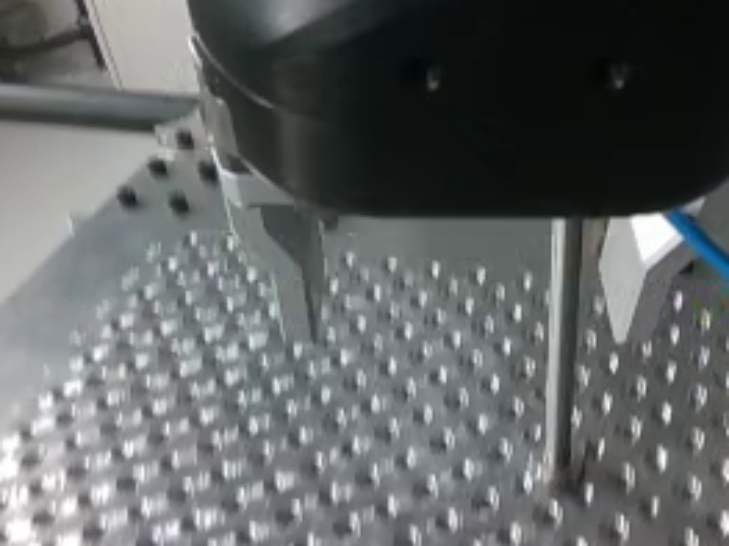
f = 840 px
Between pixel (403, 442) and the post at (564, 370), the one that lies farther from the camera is pixel (403, 442).
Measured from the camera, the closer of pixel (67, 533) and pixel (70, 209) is pixel (67, 533).
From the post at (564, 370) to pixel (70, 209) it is 169.3cm.
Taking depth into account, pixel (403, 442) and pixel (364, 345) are 5.3cm apart.
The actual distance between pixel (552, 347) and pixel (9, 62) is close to 234.4cm.
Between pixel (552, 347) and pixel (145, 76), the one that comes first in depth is pixel (552, 347).
